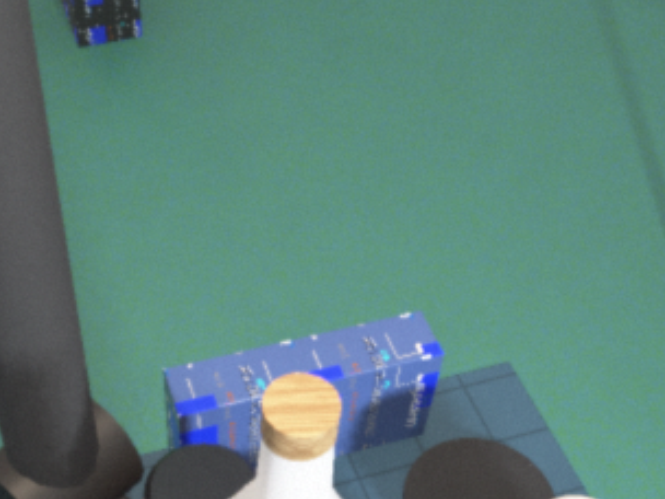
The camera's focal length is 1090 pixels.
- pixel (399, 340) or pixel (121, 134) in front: pixel (399, 340)
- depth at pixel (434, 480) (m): 0.74
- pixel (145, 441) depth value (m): 1.64
